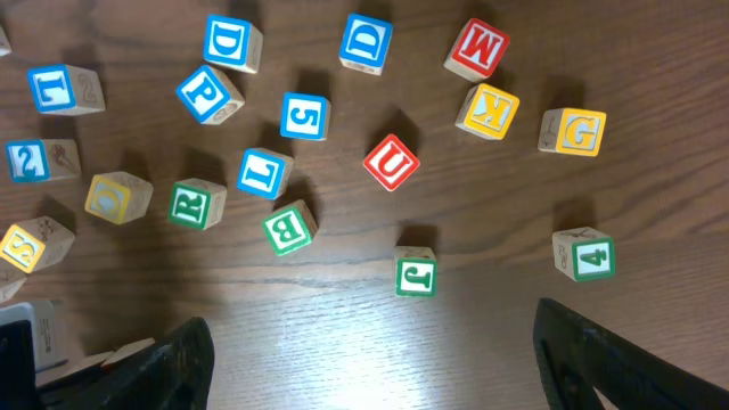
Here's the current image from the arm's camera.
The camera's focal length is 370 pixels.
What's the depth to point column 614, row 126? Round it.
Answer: 28 cm
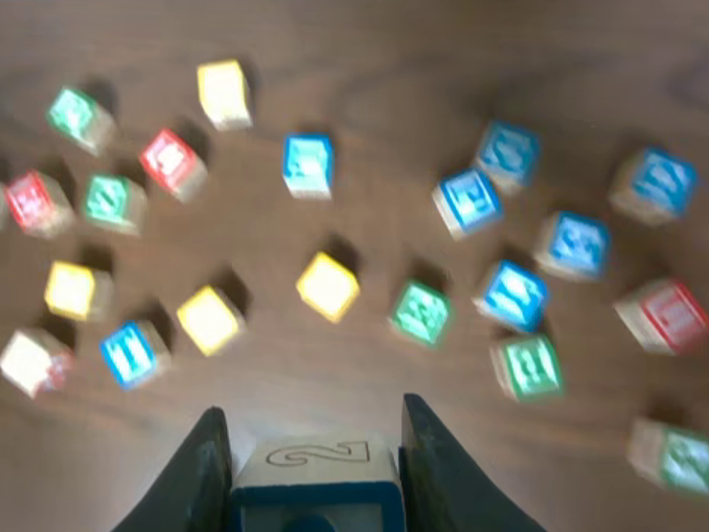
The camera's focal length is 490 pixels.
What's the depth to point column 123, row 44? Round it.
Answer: 37 cm
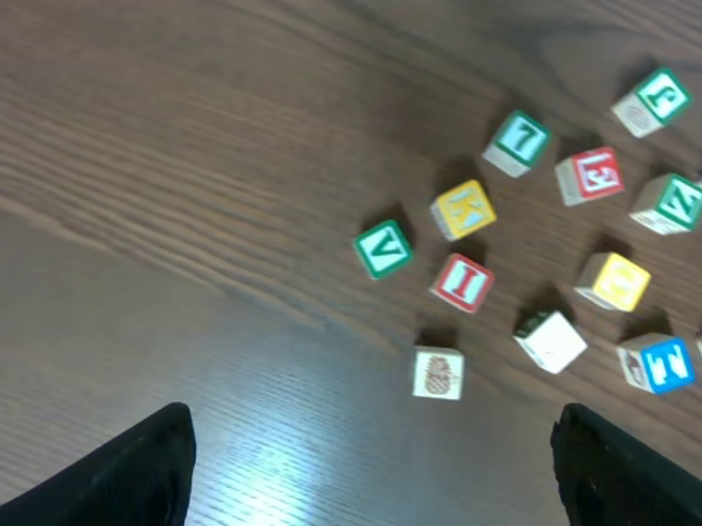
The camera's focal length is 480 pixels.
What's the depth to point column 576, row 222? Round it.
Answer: 34 cm
